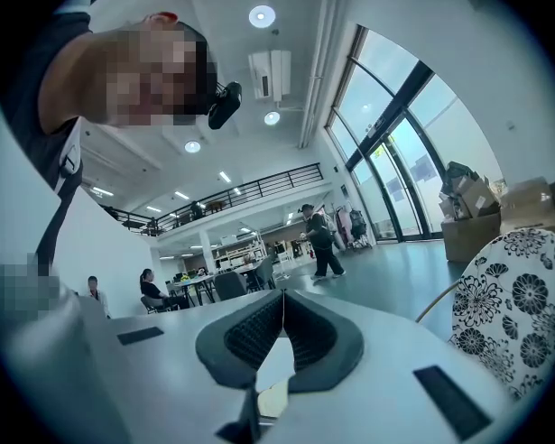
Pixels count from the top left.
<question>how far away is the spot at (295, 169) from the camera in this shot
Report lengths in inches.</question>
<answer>Its depth is about 204.7 inches.</answer>
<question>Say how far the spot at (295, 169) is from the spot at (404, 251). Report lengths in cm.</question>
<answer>Roughly 452.4 centimeters.</answer>
